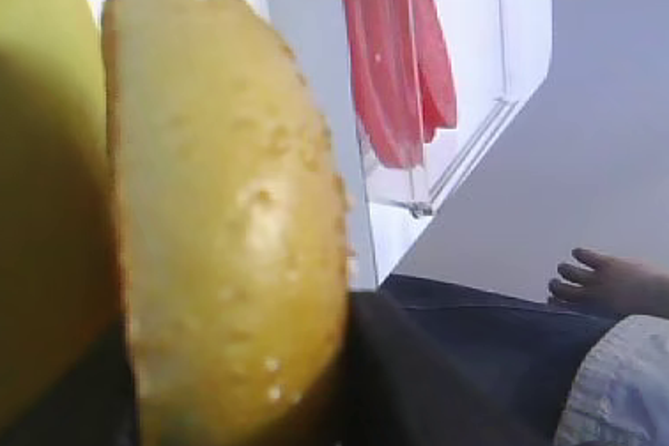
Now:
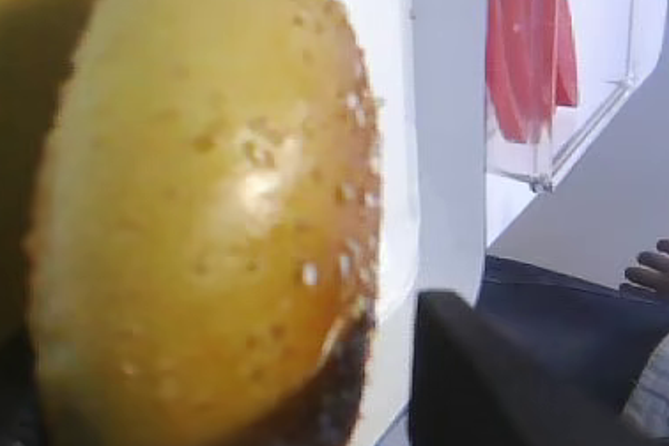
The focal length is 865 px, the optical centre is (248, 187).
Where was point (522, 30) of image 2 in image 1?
[385, 59]
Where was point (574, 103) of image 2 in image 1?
[452, 124]
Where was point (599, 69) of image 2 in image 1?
[475, 89]
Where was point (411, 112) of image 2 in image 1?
hidden
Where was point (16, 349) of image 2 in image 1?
on the gripper
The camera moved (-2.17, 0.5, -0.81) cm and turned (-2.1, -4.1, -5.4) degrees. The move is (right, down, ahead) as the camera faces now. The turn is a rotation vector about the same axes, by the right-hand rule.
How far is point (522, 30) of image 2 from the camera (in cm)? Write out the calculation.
Same point in image 1: (385, 59)
Lens distortion: small
With the camera's turn undone = (385, 59) rotated by (2.1, 4.1, 5.4) degrees = (463, 41)
Shift in x = 463 − 522 = -59 px
Pixels from centre = 463 − 248 = 215 px
Depth = (focal length × move right − pixels from centre × move ahead) / shift = (865 × (-2.17) − 215 × (-0.81)) / (-59) = (-1877.05 − (-174.15)) / (-59) = -1702.9 / (-59) = 28.9 cm
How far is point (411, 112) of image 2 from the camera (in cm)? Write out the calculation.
Same point in image 1: hidden, so can't triangulate
Estimated depth ≈ 32.5 cm
